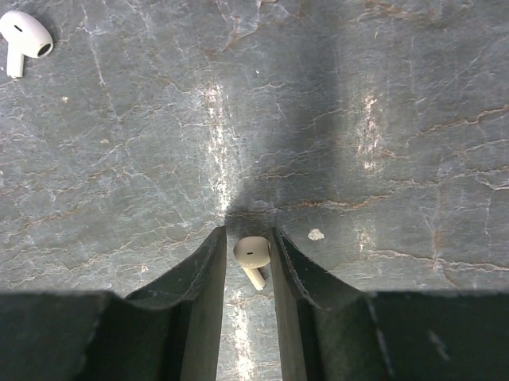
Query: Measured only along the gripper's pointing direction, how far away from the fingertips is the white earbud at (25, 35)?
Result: 53 mm
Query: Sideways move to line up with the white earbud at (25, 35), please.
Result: 93 mm left
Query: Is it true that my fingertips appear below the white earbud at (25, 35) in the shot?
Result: yes
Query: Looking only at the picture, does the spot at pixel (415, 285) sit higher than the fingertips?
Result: no
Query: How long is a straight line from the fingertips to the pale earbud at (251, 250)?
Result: 8 mm
